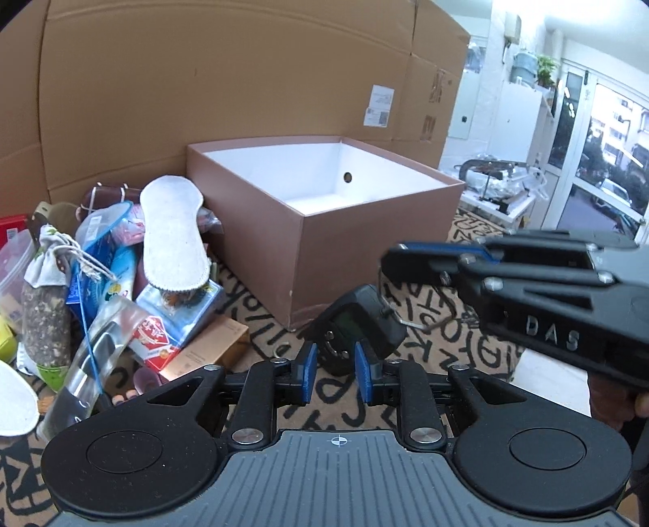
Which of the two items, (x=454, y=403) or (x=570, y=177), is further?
(x=570, y=177)

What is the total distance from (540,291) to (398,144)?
689 millimetres

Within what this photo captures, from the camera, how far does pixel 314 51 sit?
0.393m

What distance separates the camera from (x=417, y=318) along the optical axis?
323mm

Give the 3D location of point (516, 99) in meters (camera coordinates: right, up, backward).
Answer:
(0.825, 0.804, -1.031)

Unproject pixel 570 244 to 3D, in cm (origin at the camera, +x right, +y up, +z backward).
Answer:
(12.1, 1.6, -12.2)

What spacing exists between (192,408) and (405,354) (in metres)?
0.237

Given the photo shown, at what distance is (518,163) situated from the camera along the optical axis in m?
0.965

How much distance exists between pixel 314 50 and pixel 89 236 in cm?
42.3

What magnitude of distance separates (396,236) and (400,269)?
17.9cm

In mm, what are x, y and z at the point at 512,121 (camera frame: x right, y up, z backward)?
(809, 705, -1087)

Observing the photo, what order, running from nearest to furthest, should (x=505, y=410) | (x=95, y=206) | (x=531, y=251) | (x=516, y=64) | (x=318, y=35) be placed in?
(x=505, y=410) < (x=531, y=251) < (x=95, y=206) < (x=318, y=35) < (x=516, y=64)

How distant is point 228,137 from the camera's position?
0.391 m

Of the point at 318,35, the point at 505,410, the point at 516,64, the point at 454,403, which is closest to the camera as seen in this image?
the point at 505,410

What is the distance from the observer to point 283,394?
9.5cm

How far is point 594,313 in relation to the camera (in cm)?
6.9

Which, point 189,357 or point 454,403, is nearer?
point 454,403

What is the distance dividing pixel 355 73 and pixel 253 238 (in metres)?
0.411

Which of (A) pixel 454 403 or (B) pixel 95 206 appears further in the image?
(B) pixel 95 206

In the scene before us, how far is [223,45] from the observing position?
296 millimetres

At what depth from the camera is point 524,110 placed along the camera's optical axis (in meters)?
1.031

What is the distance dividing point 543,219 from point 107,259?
271.2 cm

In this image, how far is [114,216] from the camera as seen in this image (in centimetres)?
21.9
